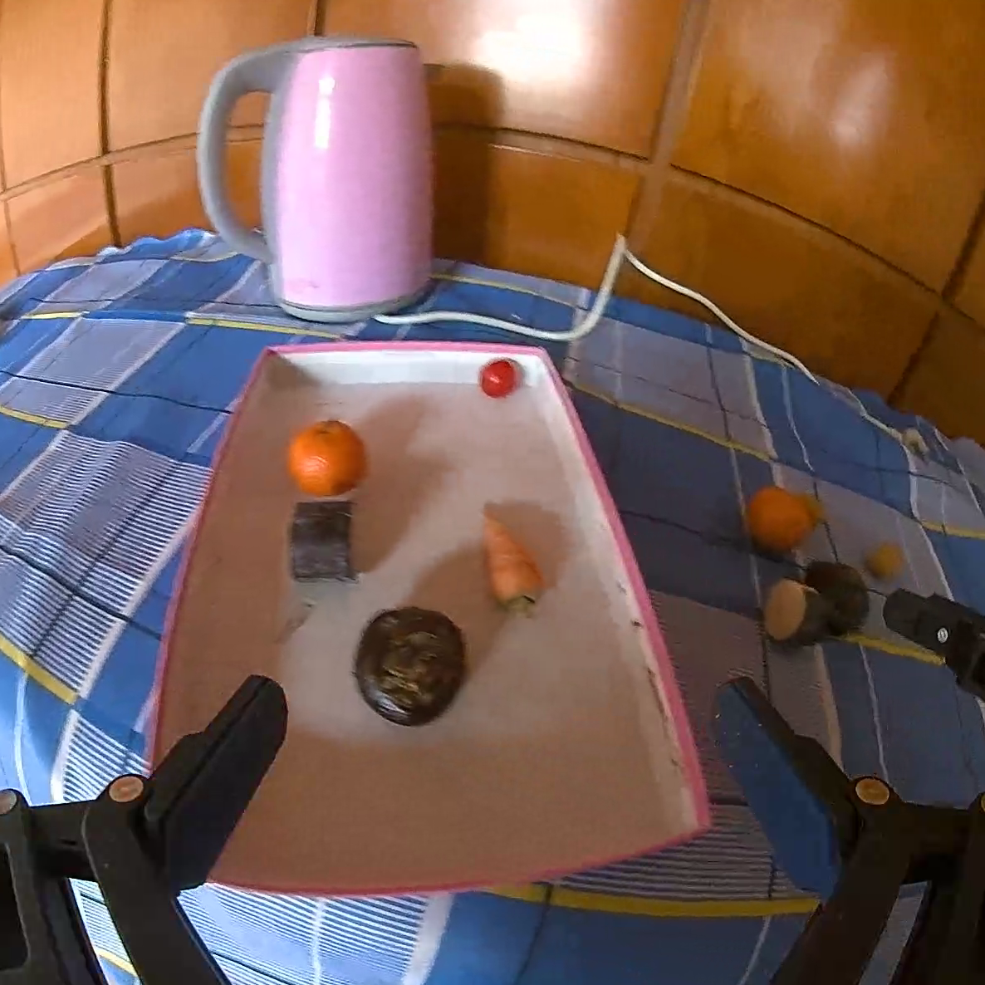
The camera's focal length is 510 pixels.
To grasp the dark lumpy fruit seen at (411, 653), the gripper must open about 0.040m.
The distance from the camera to the dark lumpy fruit seen at (411, 653) is 0.176m.
In the comparison between the pink tray and the red tomato, the closer to the camera is the pink tray.
